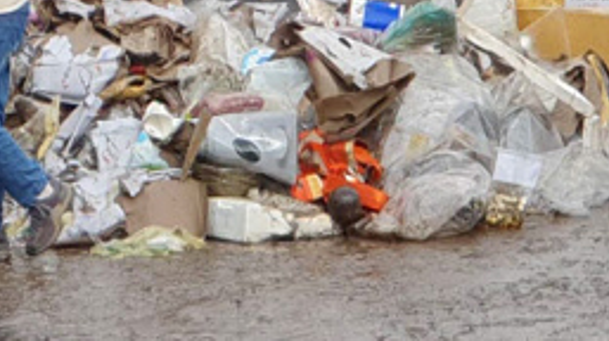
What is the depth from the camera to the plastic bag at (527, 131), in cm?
1787.5
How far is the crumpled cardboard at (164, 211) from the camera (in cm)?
1632.8
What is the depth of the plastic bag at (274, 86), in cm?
1767.2
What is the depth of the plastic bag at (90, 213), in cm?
1631.2
